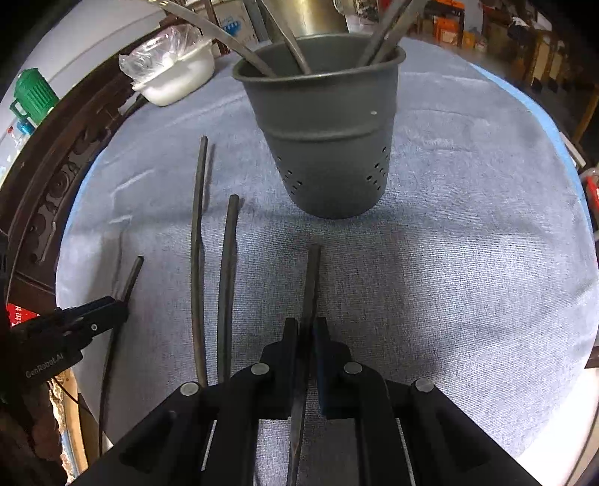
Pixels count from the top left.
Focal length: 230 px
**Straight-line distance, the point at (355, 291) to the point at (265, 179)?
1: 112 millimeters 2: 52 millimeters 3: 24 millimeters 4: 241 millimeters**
1

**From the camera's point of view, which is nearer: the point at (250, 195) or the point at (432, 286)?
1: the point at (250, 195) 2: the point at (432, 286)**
2

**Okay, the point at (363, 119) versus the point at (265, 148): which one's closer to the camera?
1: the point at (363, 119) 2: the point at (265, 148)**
1

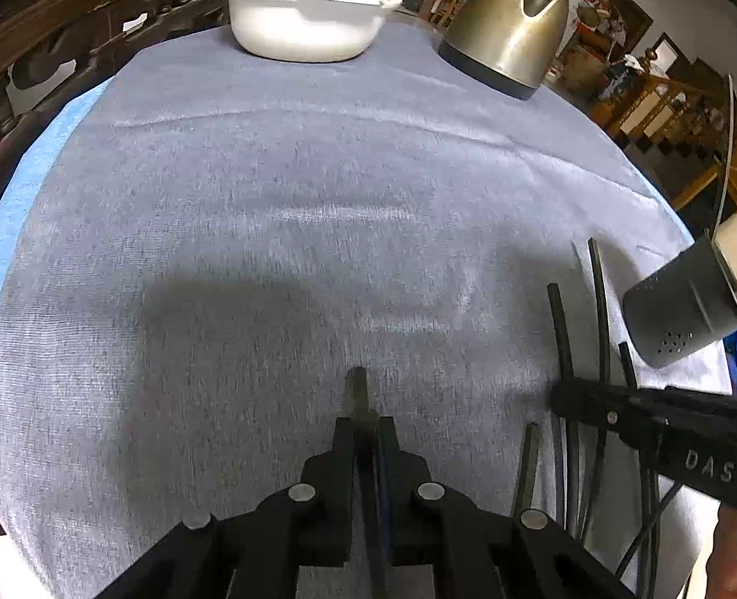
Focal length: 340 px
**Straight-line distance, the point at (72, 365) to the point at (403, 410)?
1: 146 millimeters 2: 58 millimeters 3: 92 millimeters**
1

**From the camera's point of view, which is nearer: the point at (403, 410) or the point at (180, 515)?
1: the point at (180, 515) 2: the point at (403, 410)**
1

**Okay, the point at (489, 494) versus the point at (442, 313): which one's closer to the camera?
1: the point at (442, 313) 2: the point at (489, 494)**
2

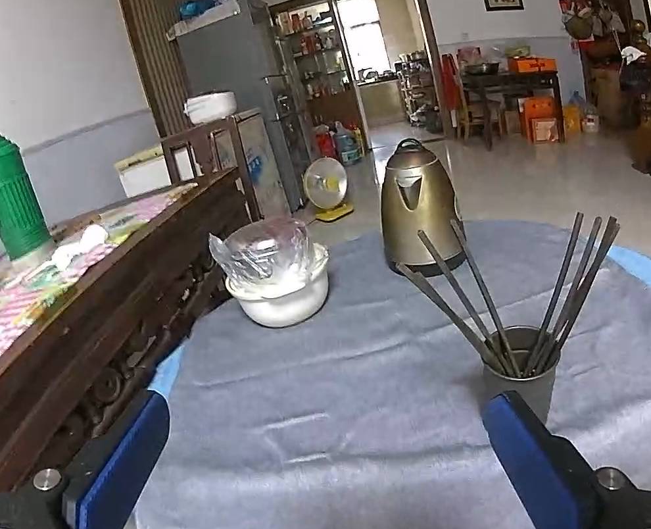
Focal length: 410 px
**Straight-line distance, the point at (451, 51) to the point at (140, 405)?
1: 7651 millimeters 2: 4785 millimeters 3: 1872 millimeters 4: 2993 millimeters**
2

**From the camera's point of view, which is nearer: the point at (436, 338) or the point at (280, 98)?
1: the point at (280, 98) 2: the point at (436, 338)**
2

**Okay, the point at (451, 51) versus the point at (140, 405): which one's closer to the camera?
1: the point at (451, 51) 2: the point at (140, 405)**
2

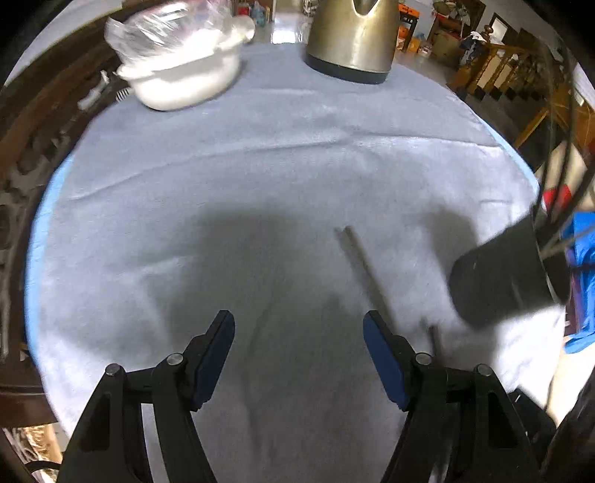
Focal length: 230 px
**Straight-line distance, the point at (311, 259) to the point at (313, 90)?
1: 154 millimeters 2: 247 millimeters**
2

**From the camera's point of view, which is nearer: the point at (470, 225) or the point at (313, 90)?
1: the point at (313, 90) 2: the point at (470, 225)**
2

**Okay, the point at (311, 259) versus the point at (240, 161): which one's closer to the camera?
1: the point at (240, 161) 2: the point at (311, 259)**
2

